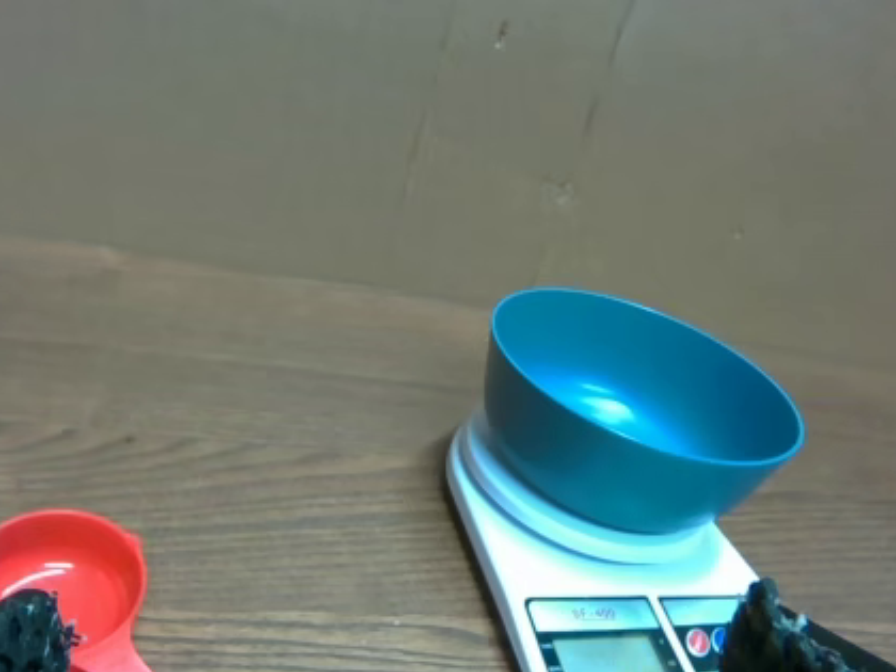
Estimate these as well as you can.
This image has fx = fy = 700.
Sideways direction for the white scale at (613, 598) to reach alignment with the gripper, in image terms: left.
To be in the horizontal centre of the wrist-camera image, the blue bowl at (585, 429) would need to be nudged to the left.
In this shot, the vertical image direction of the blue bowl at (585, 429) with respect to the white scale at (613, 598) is up.
